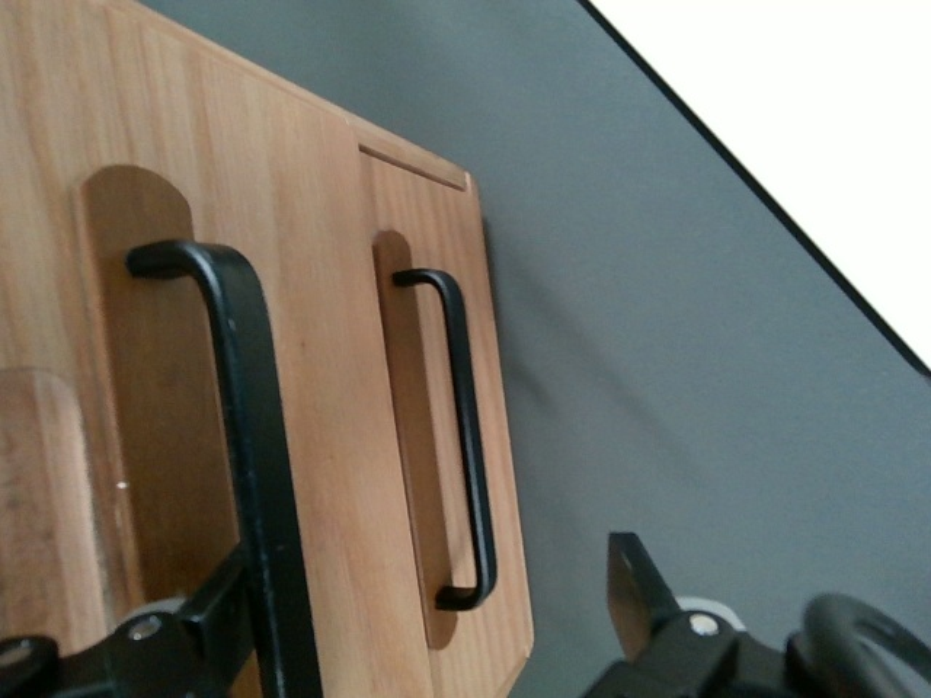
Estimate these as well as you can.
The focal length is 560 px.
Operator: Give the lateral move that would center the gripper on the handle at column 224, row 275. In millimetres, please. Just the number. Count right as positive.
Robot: -45
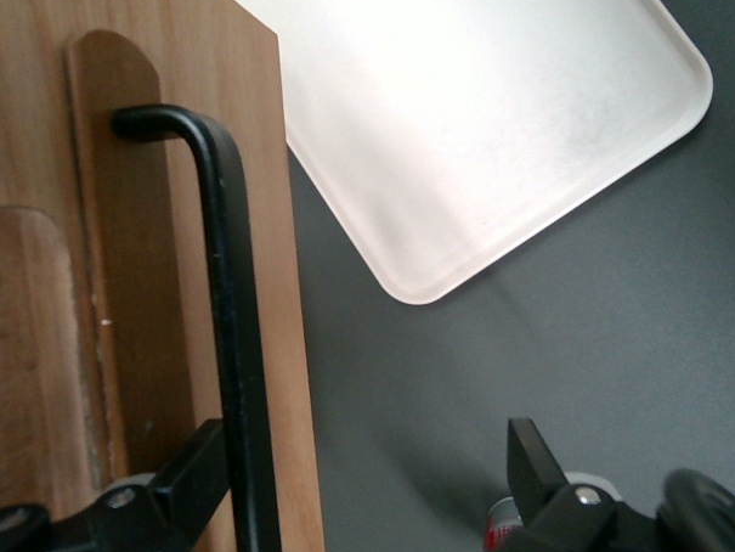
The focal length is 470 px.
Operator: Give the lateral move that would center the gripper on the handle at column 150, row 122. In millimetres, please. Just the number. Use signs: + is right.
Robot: -60
